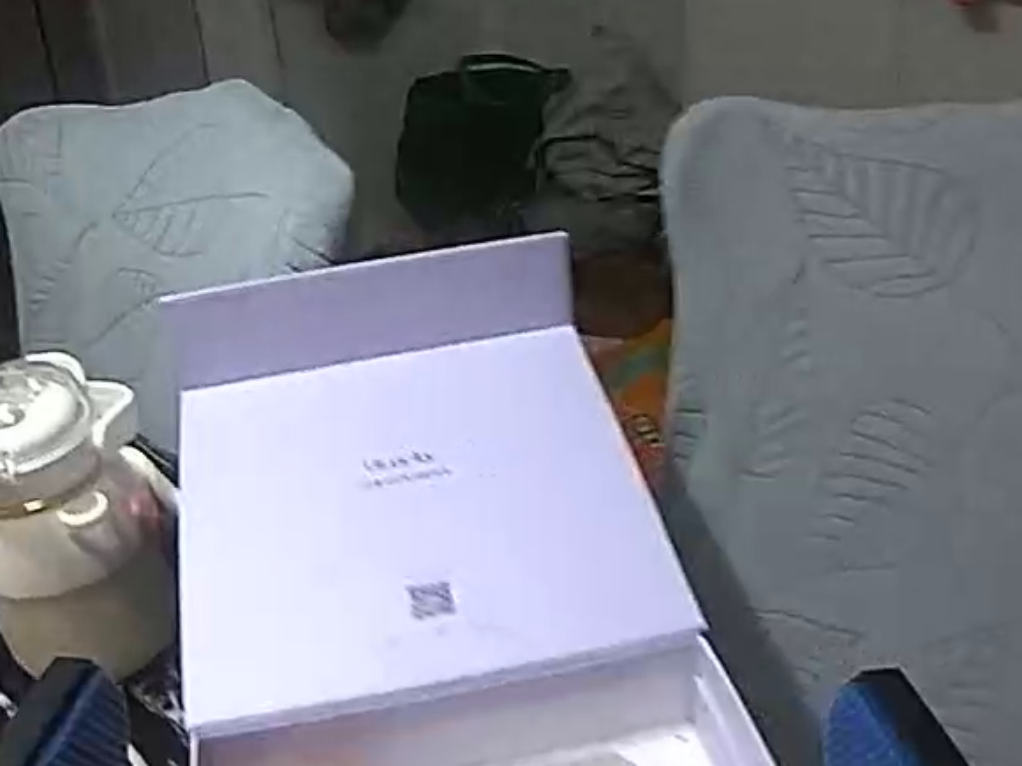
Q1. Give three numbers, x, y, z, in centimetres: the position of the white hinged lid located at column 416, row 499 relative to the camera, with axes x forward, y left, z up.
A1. (51.3, 2.4, -5.5)

